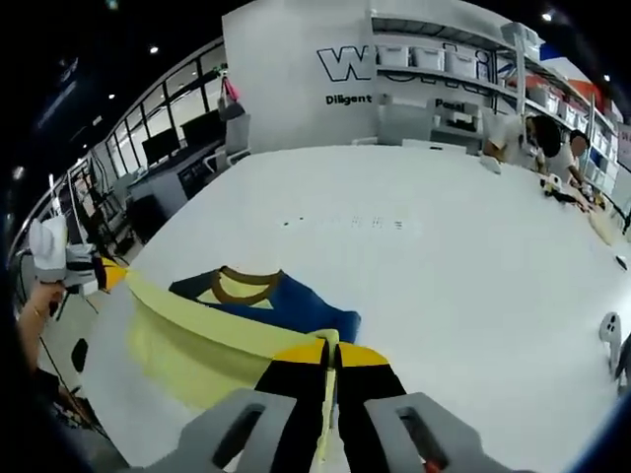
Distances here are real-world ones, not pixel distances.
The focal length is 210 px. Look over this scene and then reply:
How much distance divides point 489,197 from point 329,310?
0.53m

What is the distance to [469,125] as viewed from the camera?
4.727 ft

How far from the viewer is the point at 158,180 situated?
5.115 feet

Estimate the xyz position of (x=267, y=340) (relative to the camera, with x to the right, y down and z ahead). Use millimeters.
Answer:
(-40, 63, 127)

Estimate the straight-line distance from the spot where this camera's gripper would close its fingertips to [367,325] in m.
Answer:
0.13

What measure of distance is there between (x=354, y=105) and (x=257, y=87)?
1219 mm

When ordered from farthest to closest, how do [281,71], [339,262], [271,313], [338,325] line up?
[281,71] > [339,262] > [271,313] > [338,325]

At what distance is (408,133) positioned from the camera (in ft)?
4.82

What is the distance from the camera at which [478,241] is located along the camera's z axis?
32.5 centimetres

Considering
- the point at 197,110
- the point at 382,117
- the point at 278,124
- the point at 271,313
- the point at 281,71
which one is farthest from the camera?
the point at 197,110

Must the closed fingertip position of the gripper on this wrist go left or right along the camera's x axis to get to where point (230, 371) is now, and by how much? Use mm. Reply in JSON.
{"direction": "left", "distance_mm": 101}

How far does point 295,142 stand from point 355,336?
262.3 cm

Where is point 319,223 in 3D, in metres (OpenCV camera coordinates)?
(-0.015, -0.048, 0.418)

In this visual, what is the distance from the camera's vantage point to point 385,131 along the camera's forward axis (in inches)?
60.43

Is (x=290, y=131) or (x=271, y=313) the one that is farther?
(x=290, y=131)

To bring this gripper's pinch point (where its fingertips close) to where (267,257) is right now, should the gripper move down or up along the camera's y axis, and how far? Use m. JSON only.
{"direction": "up", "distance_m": 0.036}

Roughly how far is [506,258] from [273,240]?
1.486 ft

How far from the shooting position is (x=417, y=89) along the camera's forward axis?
1681 mm

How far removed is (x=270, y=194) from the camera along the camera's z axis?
554 millimetres

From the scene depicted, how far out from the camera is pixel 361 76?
67.99 inches

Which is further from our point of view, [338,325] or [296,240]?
[296,240]

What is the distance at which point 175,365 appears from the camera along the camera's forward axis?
15.2cm

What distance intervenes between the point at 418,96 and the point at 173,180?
277.6 cm

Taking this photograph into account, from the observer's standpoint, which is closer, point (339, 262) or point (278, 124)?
point (339, 262)

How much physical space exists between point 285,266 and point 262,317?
0.10 m

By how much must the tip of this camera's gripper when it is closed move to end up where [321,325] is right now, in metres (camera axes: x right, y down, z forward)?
(-0.018, 0.040, 0.112)

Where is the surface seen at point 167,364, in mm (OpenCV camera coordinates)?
(-178, 130, 151)
